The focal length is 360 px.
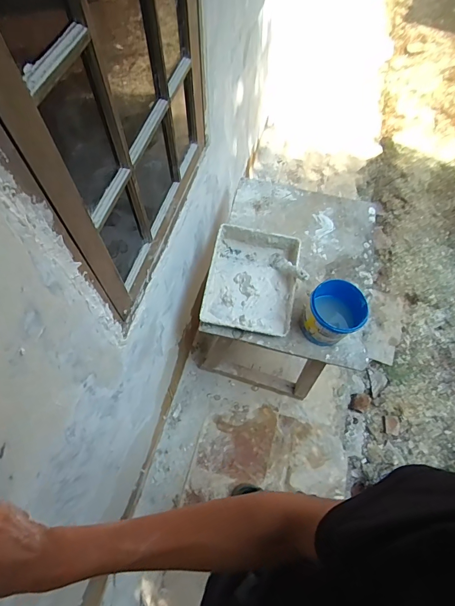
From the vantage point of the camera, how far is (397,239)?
7.266 ft

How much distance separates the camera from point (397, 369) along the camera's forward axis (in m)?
1.800

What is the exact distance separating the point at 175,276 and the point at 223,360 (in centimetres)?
54.3

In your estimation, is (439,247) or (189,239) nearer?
(189,239)

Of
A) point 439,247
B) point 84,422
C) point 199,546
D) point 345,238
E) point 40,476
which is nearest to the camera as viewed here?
point 199,546

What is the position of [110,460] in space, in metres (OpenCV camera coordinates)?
(-0.310, 0.417, 0.940)

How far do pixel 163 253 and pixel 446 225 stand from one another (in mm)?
2191

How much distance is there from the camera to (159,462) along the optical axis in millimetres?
1426

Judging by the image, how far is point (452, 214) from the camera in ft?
8.038

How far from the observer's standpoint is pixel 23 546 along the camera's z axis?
0.331m

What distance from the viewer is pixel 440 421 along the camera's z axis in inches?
67.15

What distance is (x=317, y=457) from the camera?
4.813 ft

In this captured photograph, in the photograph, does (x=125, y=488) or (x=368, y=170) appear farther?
(x=368, y=170)

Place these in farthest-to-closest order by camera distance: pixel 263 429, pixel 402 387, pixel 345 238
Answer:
pixel 402 387, pixel 263 429, pixel 345 238

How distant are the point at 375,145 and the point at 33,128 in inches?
100.60

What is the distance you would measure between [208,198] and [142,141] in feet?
2.039

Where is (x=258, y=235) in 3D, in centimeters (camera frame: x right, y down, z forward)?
(10.5, -23.2, 121.6)

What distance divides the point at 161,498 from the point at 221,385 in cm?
49.4

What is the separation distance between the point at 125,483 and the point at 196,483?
361 millimetres

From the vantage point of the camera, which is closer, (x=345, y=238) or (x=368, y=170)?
(x=345, y=238)

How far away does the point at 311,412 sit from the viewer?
5.064 feet

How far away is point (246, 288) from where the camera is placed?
1162 mm

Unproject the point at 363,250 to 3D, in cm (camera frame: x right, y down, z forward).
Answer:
(50.2, -19.4, 131.4)
